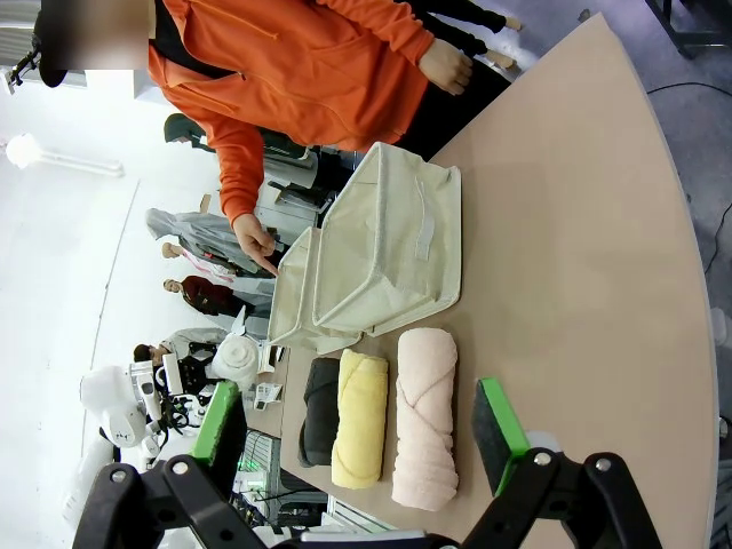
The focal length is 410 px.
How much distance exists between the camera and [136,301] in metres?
4.680

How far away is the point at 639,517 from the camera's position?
6.6 centimetres

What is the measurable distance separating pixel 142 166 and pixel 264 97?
176.67 inches

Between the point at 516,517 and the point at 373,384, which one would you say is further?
the point at 373,384

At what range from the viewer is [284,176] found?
2447 millimetres

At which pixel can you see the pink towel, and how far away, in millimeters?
[424, 424], 455 millimeters

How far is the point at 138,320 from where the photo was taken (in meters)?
4.717

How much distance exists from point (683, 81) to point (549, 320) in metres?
1.194

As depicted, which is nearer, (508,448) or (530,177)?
(508,448)

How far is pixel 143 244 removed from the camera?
186.83 inches

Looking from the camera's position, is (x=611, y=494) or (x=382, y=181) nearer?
(x=611, y=494)

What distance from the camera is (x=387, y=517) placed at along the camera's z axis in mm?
569

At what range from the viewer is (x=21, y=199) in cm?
382.2

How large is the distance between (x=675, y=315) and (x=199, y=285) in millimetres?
5323

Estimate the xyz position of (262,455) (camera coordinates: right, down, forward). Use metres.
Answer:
(-0.608, 1.006, 2.216)

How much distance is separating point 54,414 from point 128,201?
283.7 centimetres

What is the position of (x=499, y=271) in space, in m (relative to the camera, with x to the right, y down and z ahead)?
(0.156, -0.013, 0.473)

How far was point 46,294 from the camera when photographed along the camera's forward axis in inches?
155.35
